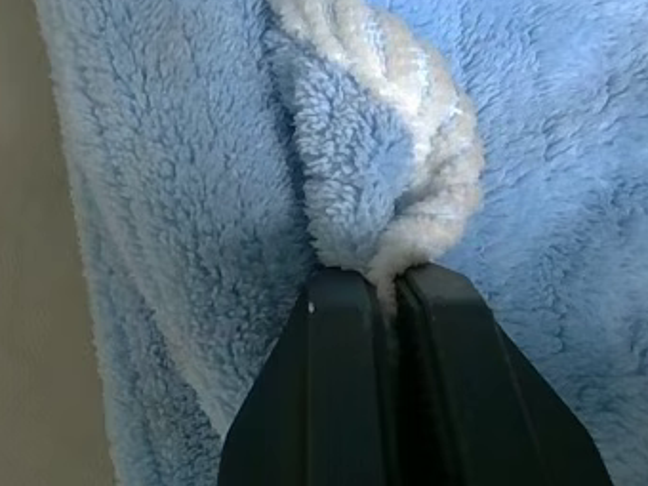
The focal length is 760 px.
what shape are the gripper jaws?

They taper toward narrow, blunt tips.

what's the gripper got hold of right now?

fluffy blue cloth with a whitish edge

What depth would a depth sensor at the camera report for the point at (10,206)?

~11.4 cm.

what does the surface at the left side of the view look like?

plain, brownish beige

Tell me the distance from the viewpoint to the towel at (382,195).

~9.0 cm.

